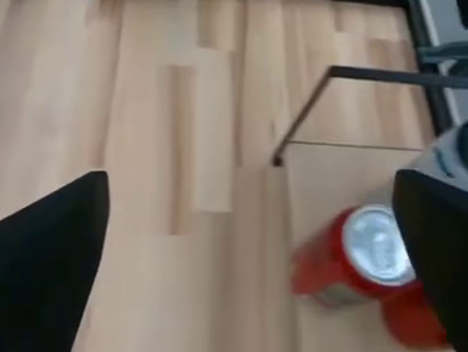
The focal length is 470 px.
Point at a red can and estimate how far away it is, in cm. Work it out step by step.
Position in the image: (352, 265)
Opposite edges: (341, 211), (357, 302)
Size in the image = sqrt((357 - 341)^2 + (302 - 211)^2) = 92 px
True size ≈ 6.3 cm
Depth = focal length * true size / size in the image = 470 * 6.3 / 92 = 32.2 cm
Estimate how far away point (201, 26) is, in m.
0.60
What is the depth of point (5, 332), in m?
0.06
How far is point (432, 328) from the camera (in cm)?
34.7
